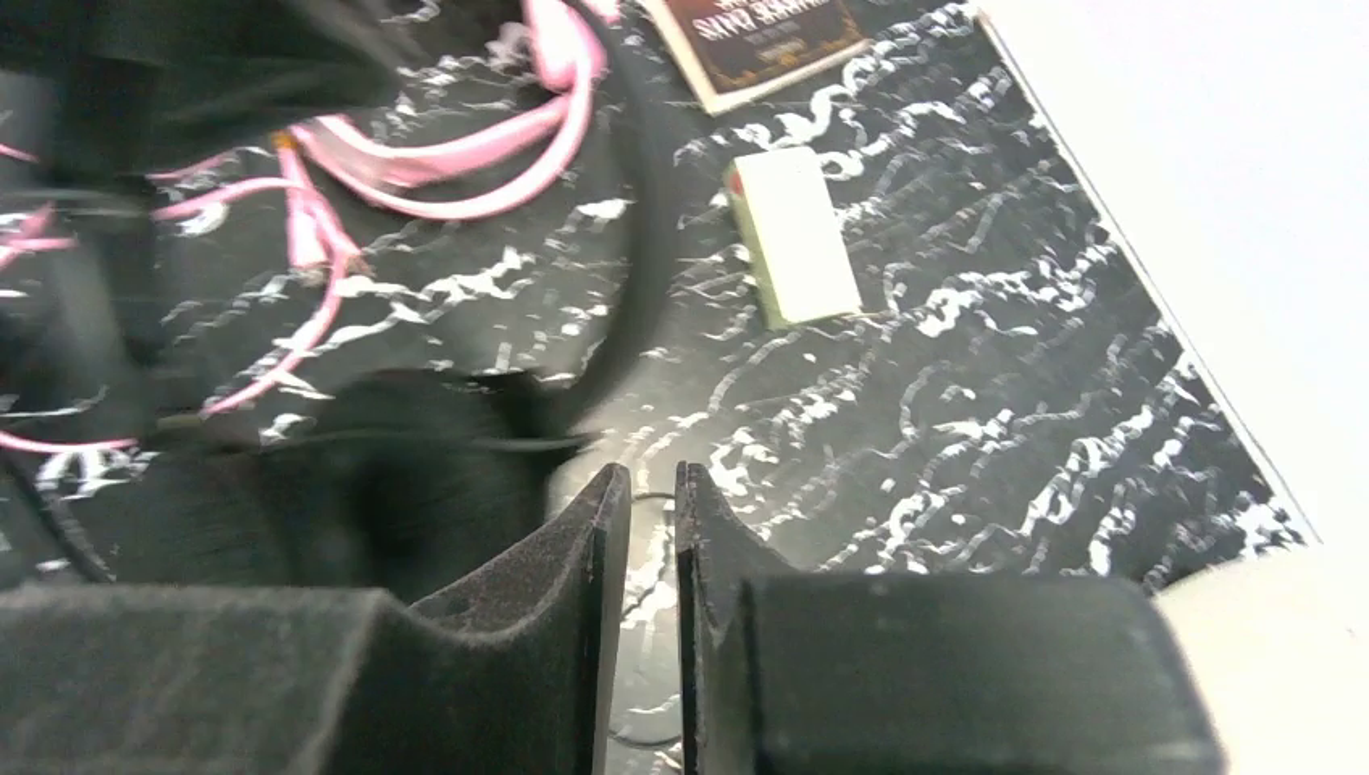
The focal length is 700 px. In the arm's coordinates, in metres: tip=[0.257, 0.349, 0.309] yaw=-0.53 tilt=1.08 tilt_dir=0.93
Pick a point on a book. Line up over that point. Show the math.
Book: at (748, 44)
Spot straight below the gripper: (569, 515)
Error right in the picture ≈ 0.115 m
Error up in the picture ≈ 0.326 m
Picture right, in the arm's axes = (cos(yaw), sin(yaw)) = (cos(-0.53), sin(-0.53)) = (0.863, -0.506)
Picture up, in the arm's axes = (-sin(yaw), cos(yaw)) = (0.506, 0.863)
Move = error right × picture right + error up × picture up = 0.115 × (0.863, -0.506) + 0.326 × (0.506, 0.863) = (0.264, 0.223) m
New position = tip + move = (0.257, 0.349) + (0.264, 0.223) = (0.521, 0.572) m
Distance to move = √(0.264² + 0.223²) = 0.346 m
Lined up already (within 0.02 m)? 0.346 ≥ 0.02, so no
